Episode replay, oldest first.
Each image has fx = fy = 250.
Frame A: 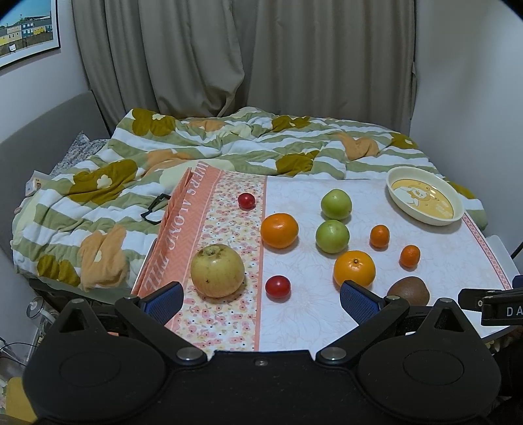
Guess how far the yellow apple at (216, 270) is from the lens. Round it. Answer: approximately 29 centimetres
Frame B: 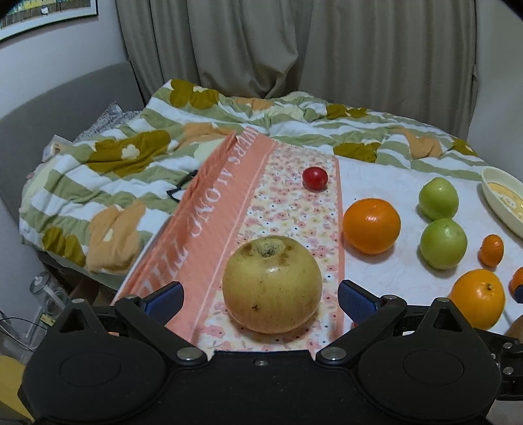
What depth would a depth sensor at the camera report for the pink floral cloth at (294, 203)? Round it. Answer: approximately 29 centimetres
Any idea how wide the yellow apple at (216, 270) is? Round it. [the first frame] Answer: approximately 7 centimetres
